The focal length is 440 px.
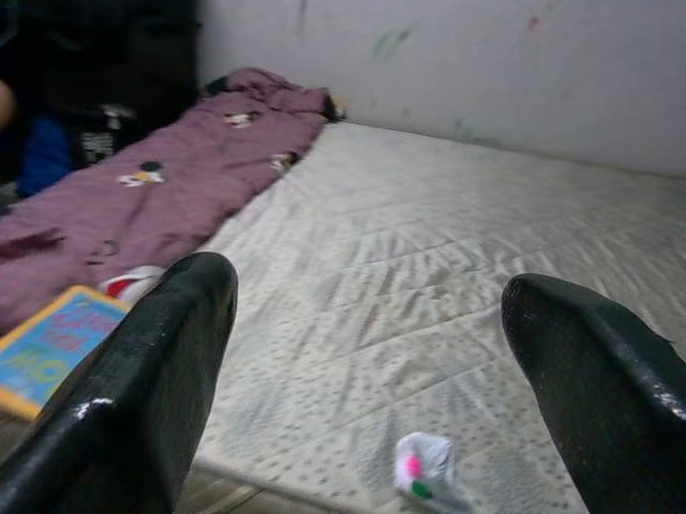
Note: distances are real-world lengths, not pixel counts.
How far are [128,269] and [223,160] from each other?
1.552 ft

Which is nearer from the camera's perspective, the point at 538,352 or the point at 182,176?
the point at 538,352

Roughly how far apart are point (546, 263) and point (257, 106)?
39.45 inches

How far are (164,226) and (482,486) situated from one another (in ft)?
2.142

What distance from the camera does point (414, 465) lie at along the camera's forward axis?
463mm

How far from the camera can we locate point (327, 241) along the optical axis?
0.858m

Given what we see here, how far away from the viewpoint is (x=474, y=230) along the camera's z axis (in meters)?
0.955

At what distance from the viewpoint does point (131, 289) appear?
654 mm

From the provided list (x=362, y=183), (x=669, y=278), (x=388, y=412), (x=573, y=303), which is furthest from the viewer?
(x=362, y=183)

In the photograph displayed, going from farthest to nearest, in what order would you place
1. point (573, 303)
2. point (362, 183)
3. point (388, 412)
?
point (362, 183), point (388, 412), point (573, 303)

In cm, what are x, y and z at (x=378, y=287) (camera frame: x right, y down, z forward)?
(5.7, 5.2, 74.7)

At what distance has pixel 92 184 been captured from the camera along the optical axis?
3.051ft

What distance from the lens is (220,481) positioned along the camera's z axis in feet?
1.463

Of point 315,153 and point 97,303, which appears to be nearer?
point 97,303

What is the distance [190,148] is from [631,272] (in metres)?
1.057

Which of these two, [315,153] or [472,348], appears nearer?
[472,348]

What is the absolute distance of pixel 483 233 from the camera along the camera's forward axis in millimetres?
945

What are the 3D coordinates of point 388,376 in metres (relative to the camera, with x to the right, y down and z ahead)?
(0.058, 0.159, 0.581)

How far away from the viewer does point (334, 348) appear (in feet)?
2.024

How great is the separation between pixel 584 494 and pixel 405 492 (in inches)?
16.69

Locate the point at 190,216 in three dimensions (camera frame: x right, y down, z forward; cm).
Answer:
(-29.7, -7.7, 83.7)

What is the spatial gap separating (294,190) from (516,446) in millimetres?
724

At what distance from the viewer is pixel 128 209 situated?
0.841 metres
